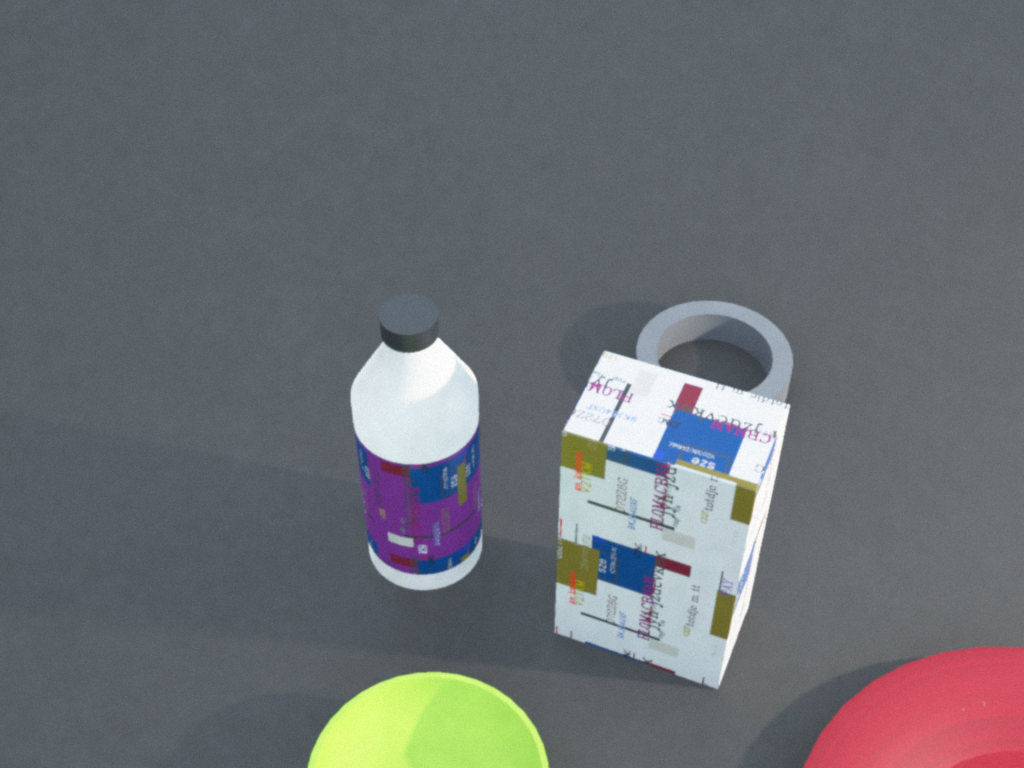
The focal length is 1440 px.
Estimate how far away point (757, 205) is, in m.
1.079
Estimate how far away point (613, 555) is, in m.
0.746
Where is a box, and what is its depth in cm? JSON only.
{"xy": [663, 514], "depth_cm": 70.6}
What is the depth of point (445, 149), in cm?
112.7
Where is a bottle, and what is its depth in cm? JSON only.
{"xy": [418, 450], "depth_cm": 74.9}
